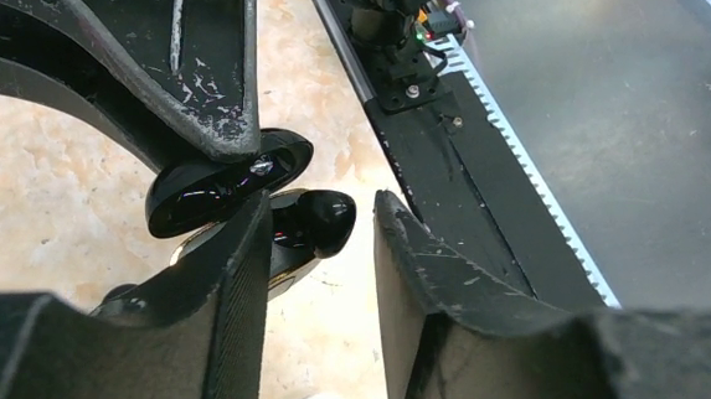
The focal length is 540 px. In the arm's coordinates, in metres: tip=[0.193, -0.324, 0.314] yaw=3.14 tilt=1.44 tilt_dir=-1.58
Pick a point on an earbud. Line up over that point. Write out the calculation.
Earbud: pixel (317, 221)
Spot straight below the gripper: (323, 204)
Offset right in the picture ≈ -0.002 m
Offset up in the picture ≈ -0.005 m
Picture right, in the arm's axes = (cos(yaw), sin(yaw)) = (cos(3.14), sin(3.14)) = (-1.000, 0.002)
Picture up, in the arm's axes = (-sin(yaw), cos(yaw)) = (-0.002, -1.000)
Move = offset right × picture right + offset up × picture up = -0.002 × (-1.000, 0.002) + (-0.005) × (-0.002, -1.000) = (0.002, 0.005) m
Target = tip + move = (0.193, -0.324) + (0.002, 0.005) = (0.195, -0.319) m
Distance to move = √(0.002² + 0.005²) = 0.005 m
Lined up to begin with (within 0.02 m)? 0.005 < 0.02, so yes
